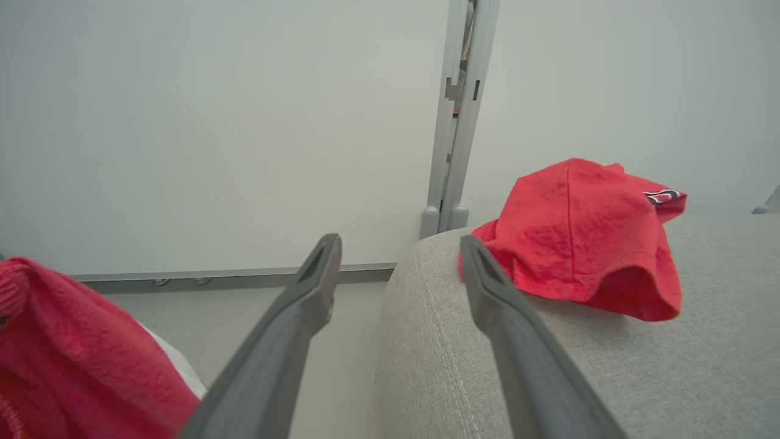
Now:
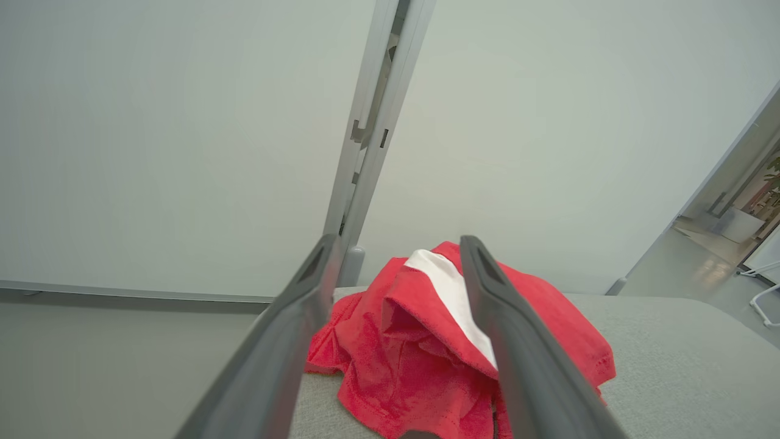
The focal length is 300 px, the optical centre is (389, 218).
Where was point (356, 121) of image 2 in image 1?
[448, 78]
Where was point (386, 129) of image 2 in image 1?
[477, 80]
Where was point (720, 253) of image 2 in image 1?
out of view
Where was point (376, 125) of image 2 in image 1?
[467, 78]
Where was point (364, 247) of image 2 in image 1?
[466, 205]
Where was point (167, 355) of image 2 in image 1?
hidden
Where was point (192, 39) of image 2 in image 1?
[303, 37]
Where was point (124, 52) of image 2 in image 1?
[254, 62]
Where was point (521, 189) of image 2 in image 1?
[629, 115]
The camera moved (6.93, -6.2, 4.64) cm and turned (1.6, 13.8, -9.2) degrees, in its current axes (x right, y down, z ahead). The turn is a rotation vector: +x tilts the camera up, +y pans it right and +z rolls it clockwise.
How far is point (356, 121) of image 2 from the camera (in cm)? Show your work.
Match in image 1: (448, 78)
Lens distortion: small
Corrected for the turn = (448, 78) rotated by (-1.6, -13.8, 9.2) degrees = (395, 97)
Disparity in x = 395 - 356 = 39 px
Pixels from centre = 395 - 389 = 6 px
Depth = (focal length · move right - pixels from centre · move ahead) / disparity = (300 · 6.93 - 6 · 4.64) / 39 = (2079 - 27.84) / 39 = 2051.16 / 39 = 52.6 cm
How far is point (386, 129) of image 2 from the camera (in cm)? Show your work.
Match in image 1: (477, 80)
Lens distortion: small
Corrected for the turn = (477, 80) rotated by (-1.6, -13.8, 9.2) degrees = (421, 105)
Disparity in x = 421 - 386 = 35 px
Pixels from centre = 421 - 389 = 32 px
Depth = (focal length · move right - pixels from centre · move ahead) / disparity = (300 · 6.93 - 32 · 4.64) / 35 = (2079 - 148.48) / 35 = 1930.52 / 35 = 55.2 cm
